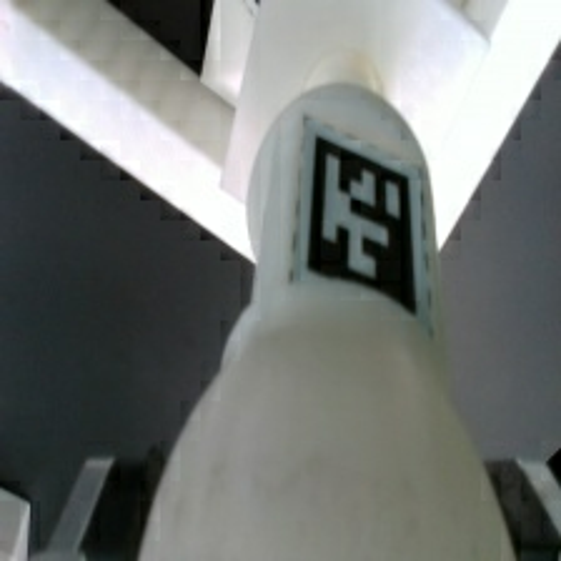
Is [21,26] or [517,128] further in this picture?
[517,128]

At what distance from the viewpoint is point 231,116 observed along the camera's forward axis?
6.83 inches

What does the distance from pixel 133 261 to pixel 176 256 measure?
0.025 m

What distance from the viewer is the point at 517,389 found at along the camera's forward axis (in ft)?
0.784

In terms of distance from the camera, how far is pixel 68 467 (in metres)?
0.311

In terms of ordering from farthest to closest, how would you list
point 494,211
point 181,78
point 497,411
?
point 497,411 > point 494,211 > point 181,78

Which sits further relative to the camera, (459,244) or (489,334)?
(489,334)

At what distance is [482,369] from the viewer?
0.771ft

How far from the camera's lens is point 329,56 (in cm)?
12.3

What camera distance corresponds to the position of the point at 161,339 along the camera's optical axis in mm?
246

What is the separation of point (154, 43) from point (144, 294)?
3.62 inches

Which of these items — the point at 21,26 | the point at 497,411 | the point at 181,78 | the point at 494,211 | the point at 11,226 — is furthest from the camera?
the point at 497,411

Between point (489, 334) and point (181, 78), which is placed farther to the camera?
point (489, 334)

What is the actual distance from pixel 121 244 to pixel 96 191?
2.1 cm

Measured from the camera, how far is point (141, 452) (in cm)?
29.5

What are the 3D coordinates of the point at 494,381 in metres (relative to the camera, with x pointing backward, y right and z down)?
(-0.238, 0.126, 0.036)

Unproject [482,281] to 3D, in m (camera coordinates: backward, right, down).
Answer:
(-0.210, 0.105, 0.002)

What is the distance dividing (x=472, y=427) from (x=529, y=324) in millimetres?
56

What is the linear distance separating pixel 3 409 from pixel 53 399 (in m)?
0.045

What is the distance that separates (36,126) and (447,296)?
217 millimetres

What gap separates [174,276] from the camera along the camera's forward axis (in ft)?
0.740

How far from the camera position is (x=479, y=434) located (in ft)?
0.845

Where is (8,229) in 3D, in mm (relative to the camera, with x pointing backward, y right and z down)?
(-221, -154, -15)
